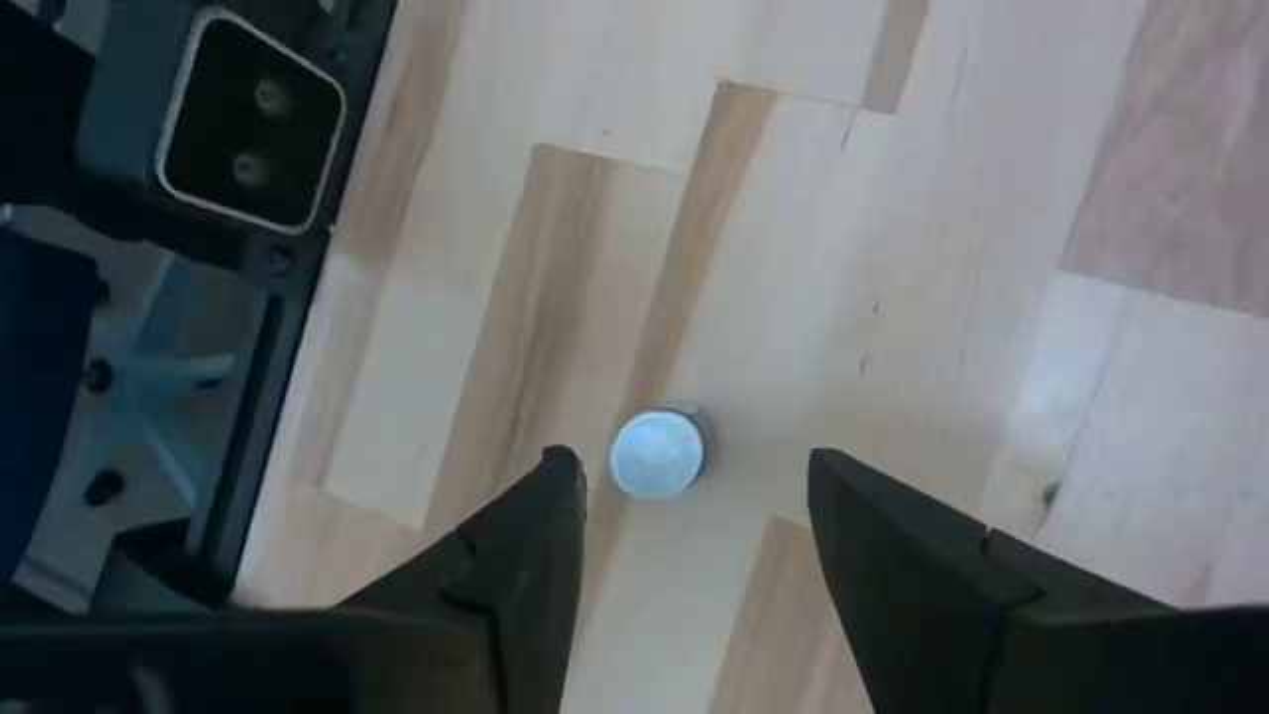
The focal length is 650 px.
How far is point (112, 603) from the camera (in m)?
0.190
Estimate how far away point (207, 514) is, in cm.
19.3
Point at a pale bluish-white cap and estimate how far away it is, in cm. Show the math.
Position in the image: (659, 445)
Edge pixels: (657, 411), (657, 498)
Size in the image = 498 - 411 = 87 px
Physical size ≈ 1.7 cm
Depth = focal length · physical size / size in the image = 650 · 1.7 / 87 = 12.7 cm
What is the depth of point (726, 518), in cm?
15.9
